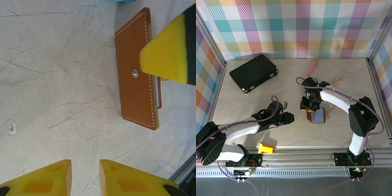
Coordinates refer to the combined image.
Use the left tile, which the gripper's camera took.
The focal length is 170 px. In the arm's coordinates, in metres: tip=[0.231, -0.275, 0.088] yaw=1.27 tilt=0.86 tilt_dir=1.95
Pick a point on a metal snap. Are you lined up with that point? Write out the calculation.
Metal snap: at (134, 73)
Where the gripper would land, going straight down: (30, 149)
Error right in the picture: about 0.095 m
Error up in the picture: about 0.070 m
Picture right, in the arm's axes = (cos(yaw), sin(yaw)) = (cos(1.27), sin(1.27)) = (0.296, 0.955)
Picture up, in the arm's axes = (-sin(yaw), cos(yaw)) = (-0.955, 0.296)
Move = error right * picture right + error up * picture up = 0.095 * (0.296, 0.955) + 0.070 * (-0.955, 0.296) = (-0.039, 0.111) m
Target = tip + move = (0.231, -0.275) + (-0.039, 0.111) = (0.192, -0.164) m
Distance to move = sqrt((-0.039)^2 + 0.111^2) = 0.118 m
Lined up (within 0.02 m)? 0.118 >= 0.02, so no
